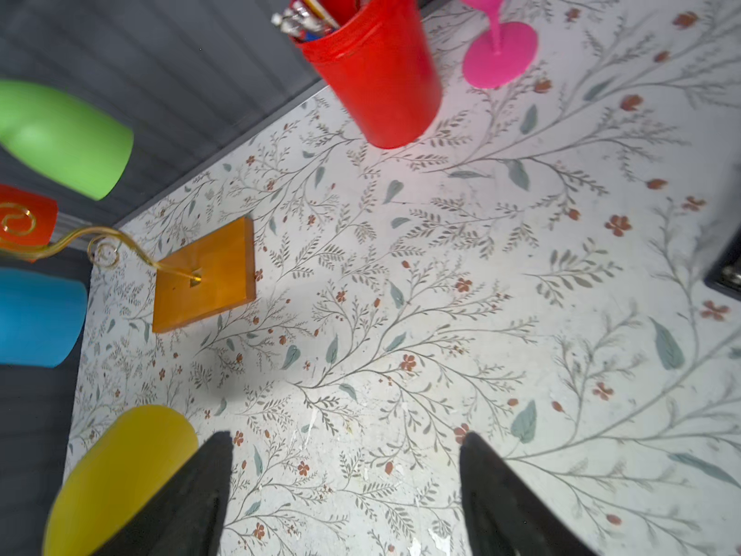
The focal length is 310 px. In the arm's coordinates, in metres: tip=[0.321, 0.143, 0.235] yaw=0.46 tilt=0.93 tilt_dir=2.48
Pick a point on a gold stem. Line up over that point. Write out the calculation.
Gold stem: pixel (29, 253)
Spot straight below the gripper: (469, 407)
Error right in the picture: about -0.373 m
Error up in the picture: about 0.140 m
Picture right, in the arm's axes = (cos(yaw), sin(yaw)) = (cos(0.46), sin(0.46)) = (0.896, 0.444)
Picture up, in the arm's axes = (-sin(yaw), cos(yaw)) = (-0.444, 0.896)
Move = error right * picture right + error up * picture up = -0.373 * (0.896, 0.444) + 0.140 * (-0.444, 0.896) = (-0.396, -0.040) m
Target = tip + move = (0.321, 0.143) + (-0.396, -0.040) = (-0.075, 0.103) m
Distance to move = sqrt((-0.396)^2 + (-0.040)^2) = 0.398 m
Lined up before moving (within 0.02 m)? 0.398 >= 0.02, so no
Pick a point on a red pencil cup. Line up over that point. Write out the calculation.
Red pencil cup: pixel (372, 59)
Spot straight below the gripper: (469, 407)
Error right in the picture: about -0.024 m
Error up in the picture: about 0.271 m
Picture right, in the arm's axes = (cos(yaw), sin(yaw)) = (cos(0.46), sin(0.46)) = (0.896, 0.444)
Picture up, in the arm's axes = (-sin(yaw), cos(yaw)) = (-0.444, 0.896)
Move = error right * picture right + error up * picture up = -0.024 * (0.896, 0.444) + 0.271 * (-0.444, 0.896) = (-0.142, 0.232) m
Target = tip + move = (0.321, 0.143) + (-0.142, 0.232) = (0.179, 0.375) m
Distance to move = sqrt((-0.142)^2 + 0.232^2) = 0.272 m
Lined up before moving (within 0.02 m)? 0.272 >= 0.02, so no
